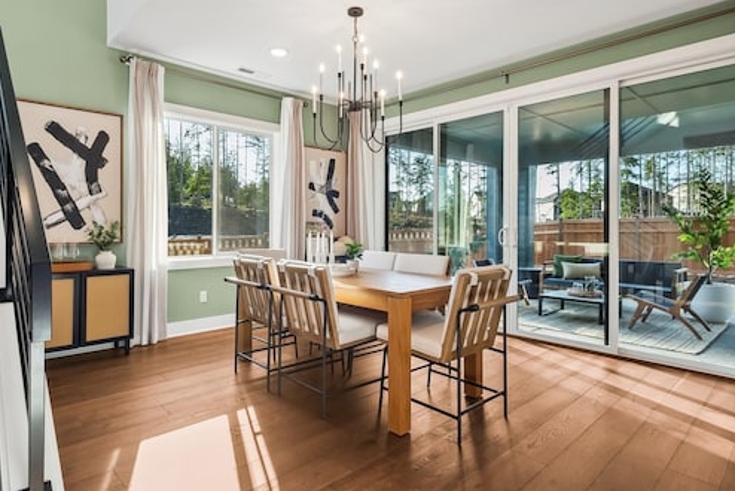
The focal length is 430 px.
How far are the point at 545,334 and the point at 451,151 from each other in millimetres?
2219

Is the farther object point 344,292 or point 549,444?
point 344,292

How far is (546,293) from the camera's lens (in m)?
4.31

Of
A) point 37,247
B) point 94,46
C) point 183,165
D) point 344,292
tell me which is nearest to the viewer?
point 37,247

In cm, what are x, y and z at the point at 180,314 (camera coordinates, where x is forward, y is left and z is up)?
(426, 191, -70)

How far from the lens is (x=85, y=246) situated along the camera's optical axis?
366 centimetres

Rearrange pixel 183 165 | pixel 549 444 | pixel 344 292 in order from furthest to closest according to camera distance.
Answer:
pixel 183 165, pixel 344 292, pixel 549 444

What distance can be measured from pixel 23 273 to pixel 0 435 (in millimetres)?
484

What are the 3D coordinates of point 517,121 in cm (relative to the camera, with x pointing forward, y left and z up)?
(437, -150, 127)

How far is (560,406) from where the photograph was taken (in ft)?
9.08

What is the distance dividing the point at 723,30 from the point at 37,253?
14.4ft

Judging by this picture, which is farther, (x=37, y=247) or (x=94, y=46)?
(x=94, y=46)

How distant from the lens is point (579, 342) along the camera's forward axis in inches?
159

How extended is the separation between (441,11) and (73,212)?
11.3 ft

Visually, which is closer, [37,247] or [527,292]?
[37,247]

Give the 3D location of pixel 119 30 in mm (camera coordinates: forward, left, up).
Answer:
(3393, 2086, 1809)

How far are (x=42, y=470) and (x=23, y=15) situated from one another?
3775 mm

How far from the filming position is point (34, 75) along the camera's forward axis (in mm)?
3312

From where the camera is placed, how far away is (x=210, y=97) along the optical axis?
14.5 feet

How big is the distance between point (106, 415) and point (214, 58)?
10.6ft

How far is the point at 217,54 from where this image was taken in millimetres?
3897

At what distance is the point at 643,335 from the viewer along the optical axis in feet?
12.3

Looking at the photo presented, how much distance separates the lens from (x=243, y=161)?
15.8ft
